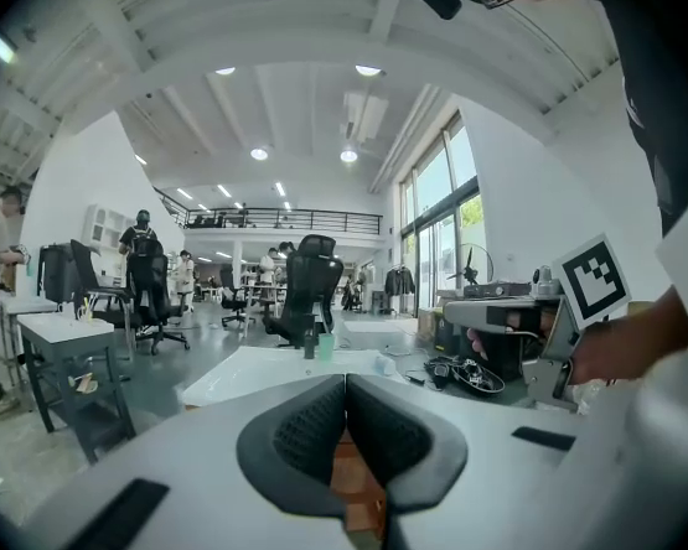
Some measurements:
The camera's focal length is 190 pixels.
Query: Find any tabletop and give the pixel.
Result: [247, 372]
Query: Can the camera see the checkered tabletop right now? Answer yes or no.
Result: No
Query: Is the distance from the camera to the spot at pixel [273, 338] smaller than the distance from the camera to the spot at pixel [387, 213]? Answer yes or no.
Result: Yes
